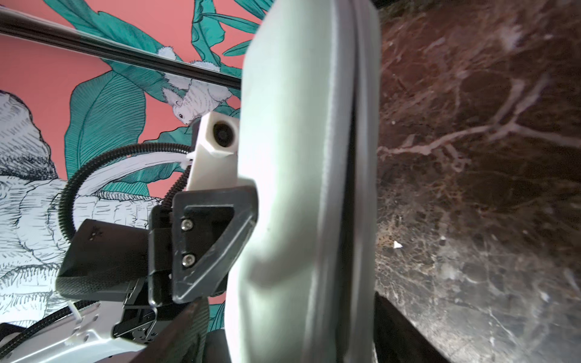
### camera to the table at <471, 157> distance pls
About 13.5 centimeters.

